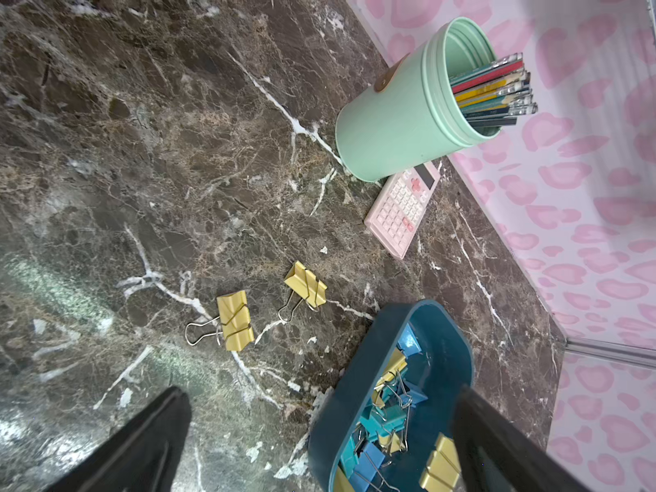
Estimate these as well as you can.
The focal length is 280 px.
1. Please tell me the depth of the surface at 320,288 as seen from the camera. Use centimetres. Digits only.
32.3
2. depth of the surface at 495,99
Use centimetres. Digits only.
26.5
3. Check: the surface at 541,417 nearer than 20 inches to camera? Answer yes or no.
No.
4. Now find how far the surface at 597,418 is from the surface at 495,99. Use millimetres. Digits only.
834
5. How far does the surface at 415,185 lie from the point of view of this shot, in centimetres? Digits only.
41.9
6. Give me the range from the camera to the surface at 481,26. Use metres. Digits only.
0.360
